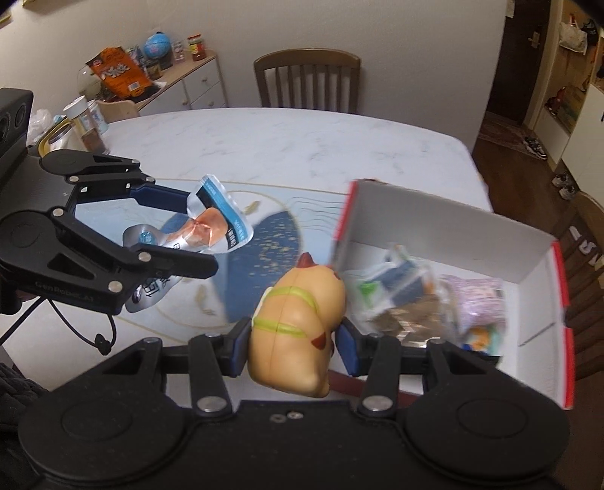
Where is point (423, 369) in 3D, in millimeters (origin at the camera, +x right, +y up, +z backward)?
(44, -37, -85)

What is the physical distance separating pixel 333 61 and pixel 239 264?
1.031 meters

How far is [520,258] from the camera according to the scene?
0.290m

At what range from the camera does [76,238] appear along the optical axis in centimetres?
11.4

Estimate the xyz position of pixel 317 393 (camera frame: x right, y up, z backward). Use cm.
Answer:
(1.0, -5.8, -11.4)

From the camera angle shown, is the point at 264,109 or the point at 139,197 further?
the point at 264,109

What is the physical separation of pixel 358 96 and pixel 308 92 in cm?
22.8

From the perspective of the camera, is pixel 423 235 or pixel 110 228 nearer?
pixel 423 235

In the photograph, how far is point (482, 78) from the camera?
32.65 inches

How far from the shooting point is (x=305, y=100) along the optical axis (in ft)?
3.793

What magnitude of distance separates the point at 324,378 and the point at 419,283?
8.42 inches

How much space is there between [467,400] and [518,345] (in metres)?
0.353

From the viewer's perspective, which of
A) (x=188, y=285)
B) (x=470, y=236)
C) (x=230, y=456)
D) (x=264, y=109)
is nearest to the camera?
(x=230, y=456)

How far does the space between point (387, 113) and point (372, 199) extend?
108.1cm

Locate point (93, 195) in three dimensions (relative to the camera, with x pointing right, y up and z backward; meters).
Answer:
(-0.140, 0.045, -0.156)

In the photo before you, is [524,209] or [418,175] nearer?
[418,175]

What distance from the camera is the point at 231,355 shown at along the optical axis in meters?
0.095

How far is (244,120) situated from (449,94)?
95.5cm

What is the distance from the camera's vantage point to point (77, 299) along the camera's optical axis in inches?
3.94

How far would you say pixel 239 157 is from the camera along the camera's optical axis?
53.4 cm

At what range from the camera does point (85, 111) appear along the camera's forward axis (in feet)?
1.659

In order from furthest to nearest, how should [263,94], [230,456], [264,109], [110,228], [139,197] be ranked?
[263,94] → [264,109] → [110,228] → [139,197] → [230,456]

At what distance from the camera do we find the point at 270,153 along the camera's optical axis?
1.748 feet
